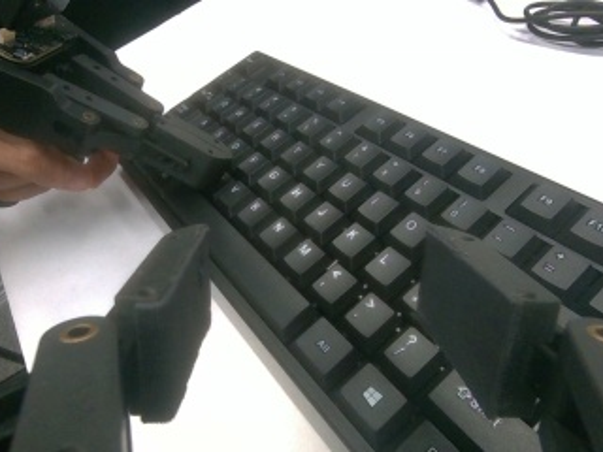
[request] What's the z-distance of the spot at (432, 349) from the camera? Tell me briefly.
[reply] About 5.4 in.
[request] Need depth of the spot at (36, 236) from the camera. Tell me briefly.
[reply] About 9.9 in.
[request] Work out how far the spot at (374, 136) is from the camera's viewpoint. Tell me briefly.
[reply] The camera is 8.2 in from the spot at (374, 136).
